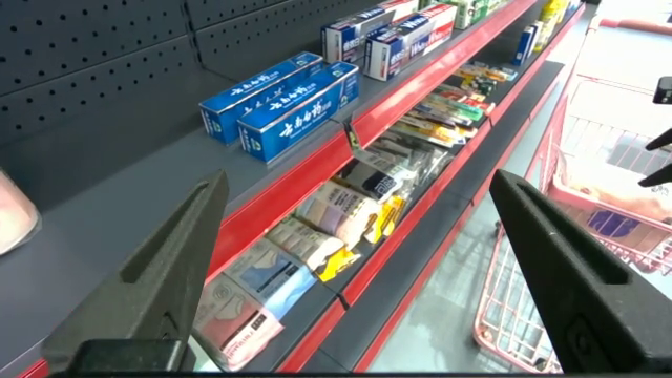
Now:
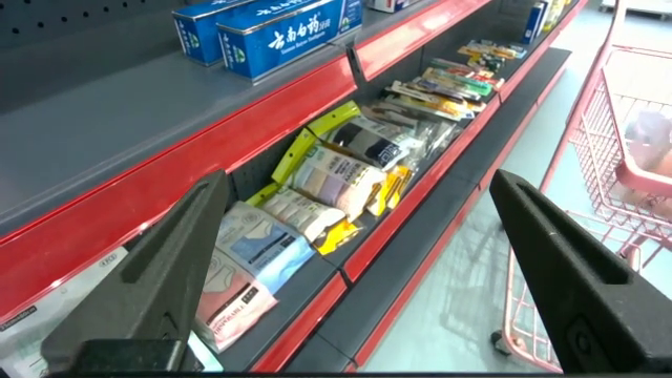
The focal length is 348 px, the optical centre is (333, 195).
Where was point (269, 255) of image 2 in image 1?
[275, 284]
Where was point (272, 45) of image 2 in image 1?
[283, 134]
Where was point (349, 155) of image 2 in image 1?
[347, 187]
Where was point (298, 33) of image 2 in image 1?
[304, 119]
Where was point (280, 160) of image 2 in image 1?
hidden
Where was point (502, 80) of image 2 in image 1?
[493, 104]
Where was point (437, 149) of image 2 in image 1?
[430, 176]
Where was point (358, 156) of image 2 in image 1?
[356, 188]
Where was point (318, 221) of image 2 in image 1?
[319, 250]
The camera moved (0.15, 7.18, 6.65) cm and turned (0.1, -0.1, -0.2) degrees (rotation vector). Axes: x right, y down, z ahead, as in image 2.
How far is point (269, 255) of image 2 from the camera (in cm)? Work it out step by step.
Same point in image 1: (275, 284)
Lens distortion: small
With the camera's turn undone = (275, 284) rotated by (-0.1, 0.1, 0.2) degrees = (275, 284)
Shift in y = 284 − 255 = 29 px
Pixels from centre = 284 − 195 = 89 px
Depth = (focal length × move down − pixels from centre × move ahead) / shift = (348 × 7.18 − 89 × 6.65) / 29 = (2498.64 − 591.85) / 29 = 1906.79 / 29 = 65.8 cm
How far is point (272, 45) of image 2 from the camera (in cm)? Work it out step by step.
Same point in image 1: (283, 134)
Lens distortion: small
With the camera's turn undone = (283, 134) rotated by (-0.1, 0.1, 0.2) degrees = (284, 134)
Shift in y = 134 − 45 = 89 px
Pixels from centre = 134 − 195 = -61 px
Depth = (focal length × move down − pixels from centre × move ahead) / shift = (348 × 7.18 − (-61) × 6.65) / 89 = (2498.64 − (-405.65)) / 89 = 2904.29 / 89 = 32.6 cm
